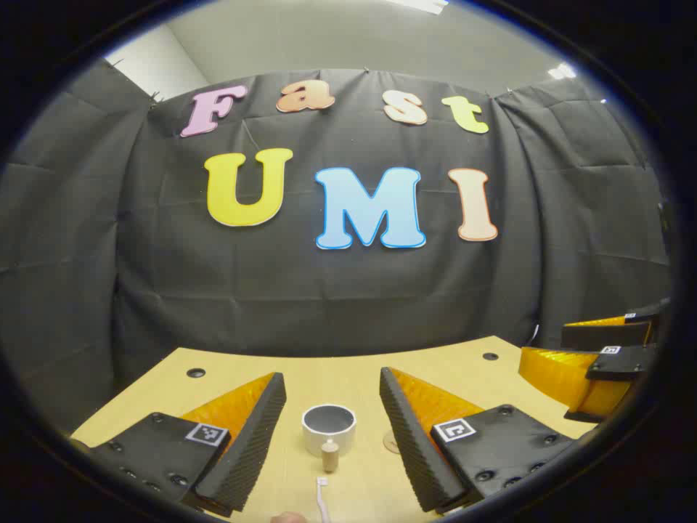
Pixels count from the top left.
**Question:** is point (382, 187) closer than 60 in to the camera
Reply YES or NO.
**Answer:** YES

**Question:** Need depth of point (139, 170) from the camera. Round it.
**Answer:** 25 in

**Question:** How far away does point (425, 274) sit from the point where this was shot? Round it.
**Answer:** 32 in

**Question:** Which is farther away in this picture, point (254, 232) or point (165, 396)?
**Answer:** point (254, 232)

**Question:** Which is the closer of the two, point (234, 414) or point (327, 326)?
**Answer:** point (234, 414)

